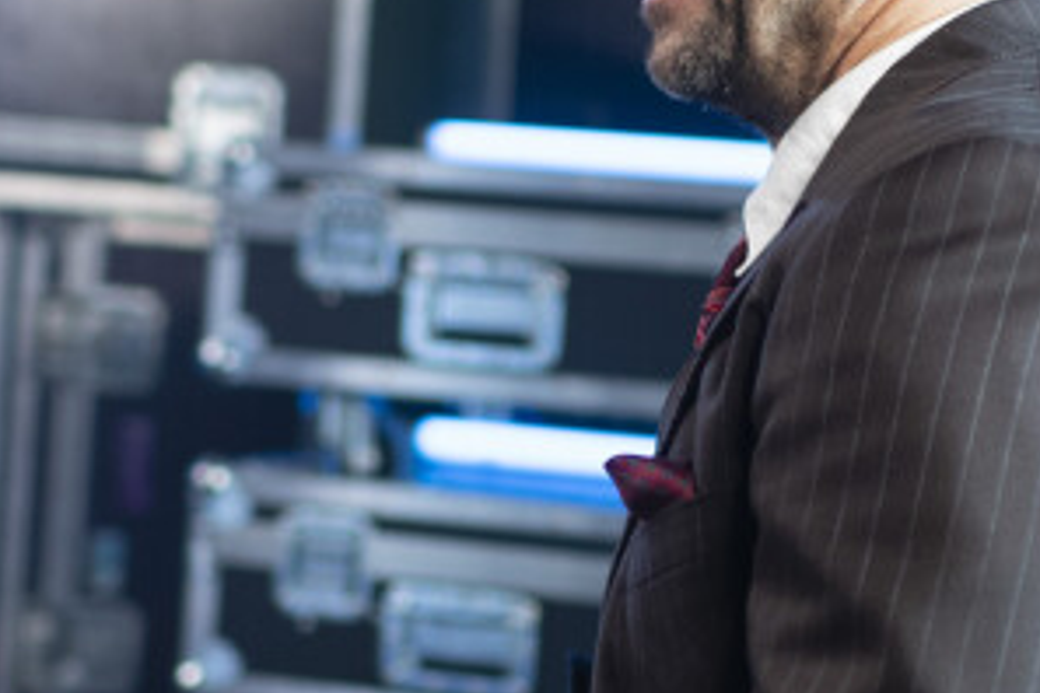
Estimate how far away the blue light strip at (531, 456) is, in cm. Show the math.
Edges: (409, 430), (648, 457)
True size ≈ 31.6 cm
Size in pixels = √((648 - 409)² + (457 - 430)²) = 241 px
Focal length ≈ 3050 px
Distance from the camera = focal length × true size / size in pixels = 3050 × 31.6 / 241 = 399.9 cm
